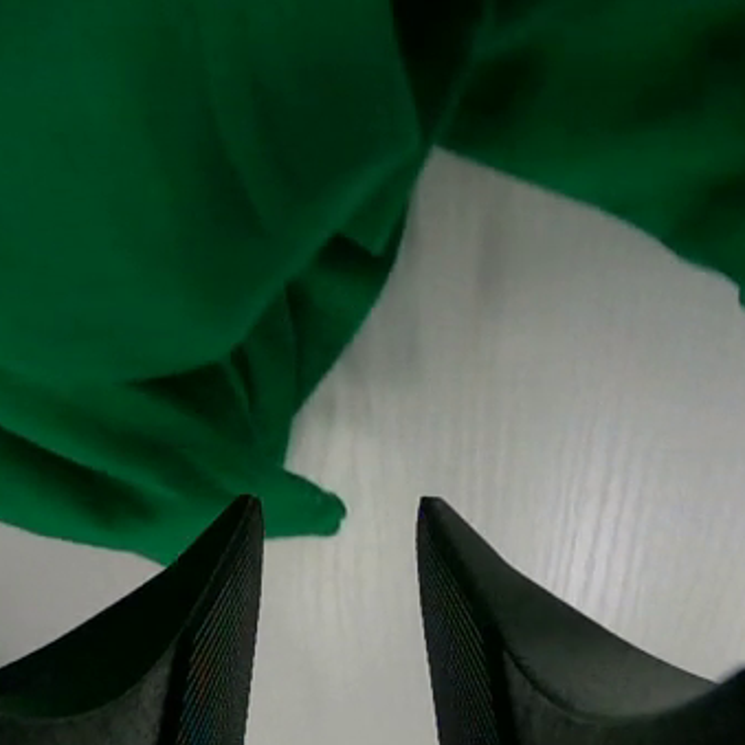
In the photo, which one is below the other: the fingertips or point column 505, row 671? point column 505, row 671
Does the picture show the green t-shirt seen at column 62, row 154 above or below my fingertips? above
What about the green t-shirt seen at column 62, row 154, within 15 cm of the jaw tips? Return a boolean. true
